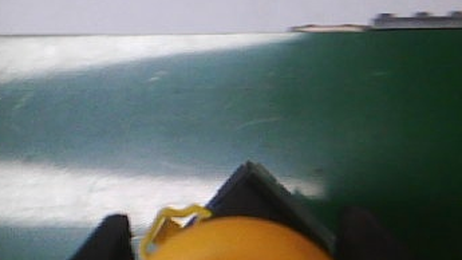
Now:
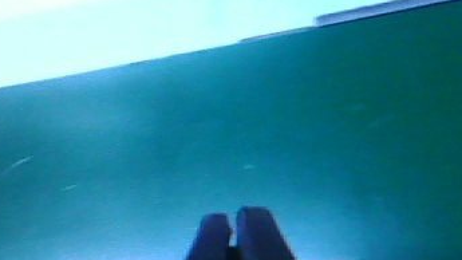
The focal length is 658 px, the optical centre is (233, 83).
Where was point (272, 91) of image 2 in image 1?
[313, 88]
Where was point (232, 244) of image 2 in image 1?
on the gripper
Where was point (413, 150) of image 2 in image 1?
[442, 171]
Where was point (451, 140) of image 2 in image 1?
out of view
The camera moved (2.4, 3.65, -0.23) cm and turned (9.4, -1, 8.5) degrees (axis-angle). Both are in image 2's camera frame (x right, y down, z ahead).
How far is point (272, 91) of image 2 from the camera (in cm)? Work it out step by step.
Same point in image 1: (313, 88)
Lens distortion: small
Corrected for the turn = (313, 88) rotated by (-9.4, 1, -8.5) degrees = (334, 184)
Disparity in y = 184 − 91 = 93 px
Pixels from centre = 184 − 83 = 101 px
Depth = (focal length × move down − pixels from centre × move ahead) / disparity = (658 × 3.65 − 101 × (-0.23)) / 93 = (2401.7 − (-23.23)) / 93 = 2424.93 / 93 = 26.1 cm
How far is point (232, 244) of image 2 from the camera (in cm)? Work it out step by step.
Same point in image 1: it moves with the camera, so can't triangulate
Depth ≈ 10.0 cm
